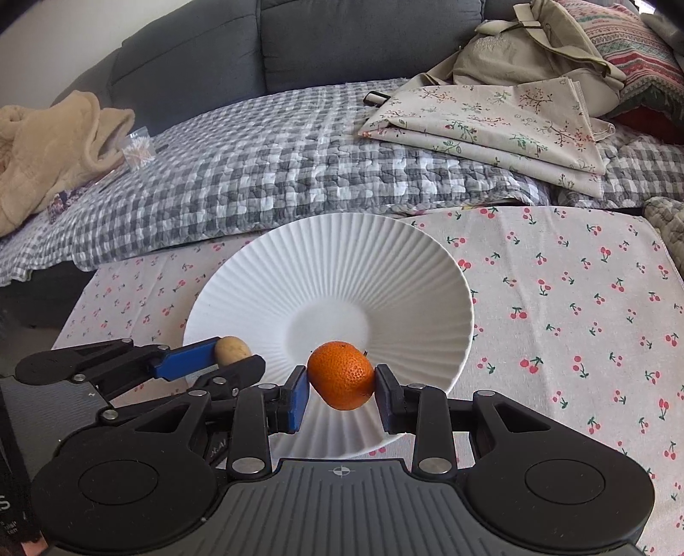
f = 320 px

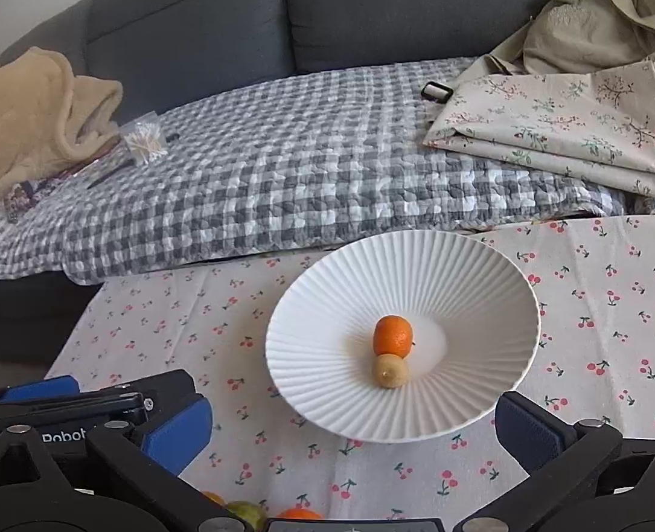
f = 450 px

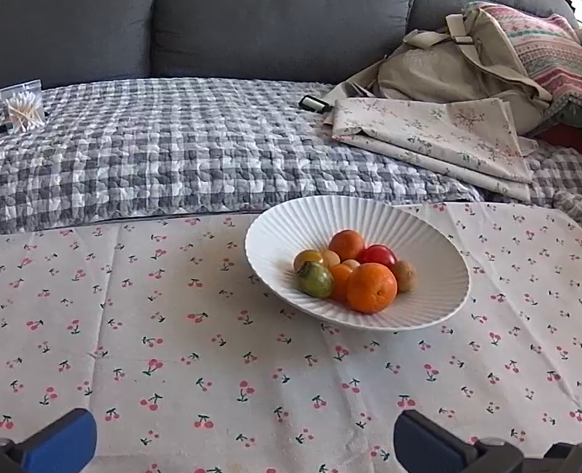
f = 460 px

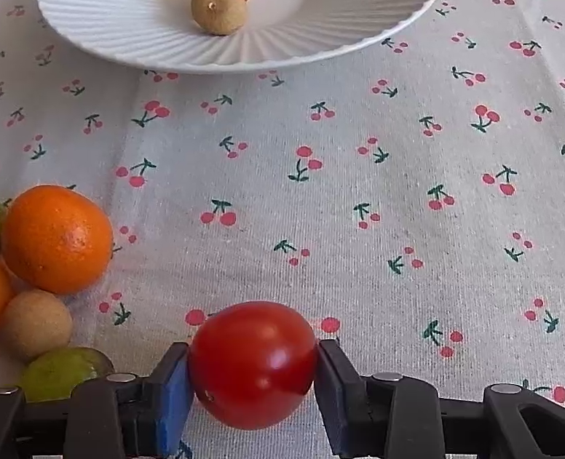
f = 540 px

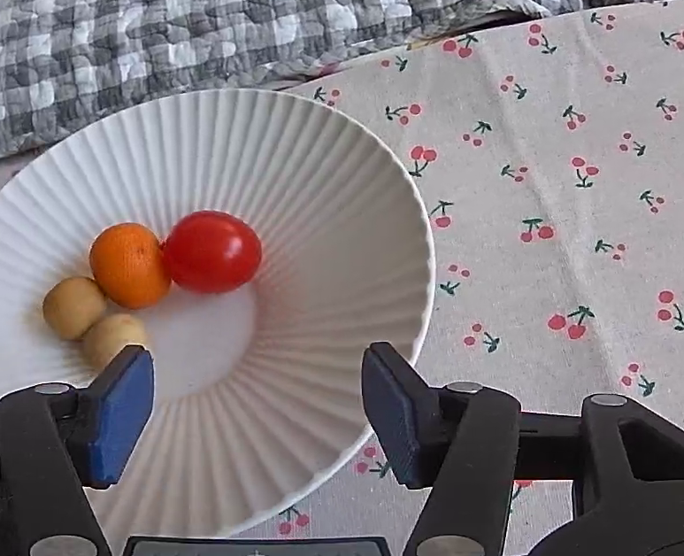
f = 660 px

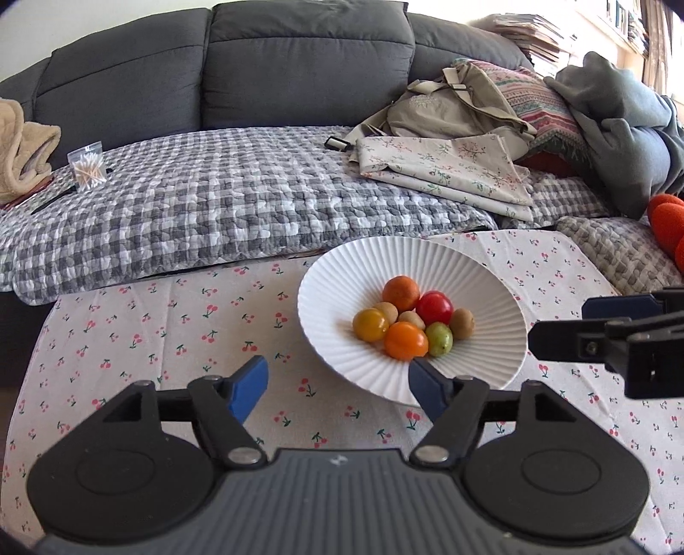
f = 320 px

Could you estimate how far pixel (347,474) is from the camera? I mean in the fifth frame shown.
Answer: 23.0 cm
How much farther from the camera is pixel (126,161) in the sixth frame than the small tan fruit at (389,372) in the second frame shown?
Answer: 22.8 cm
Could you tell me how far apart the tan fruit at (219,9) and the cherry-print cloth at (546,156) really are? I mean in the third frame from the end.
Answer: 16.7 cm
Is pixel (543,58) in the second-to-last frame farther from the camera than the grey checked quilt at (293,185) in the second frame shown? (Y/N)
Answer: N
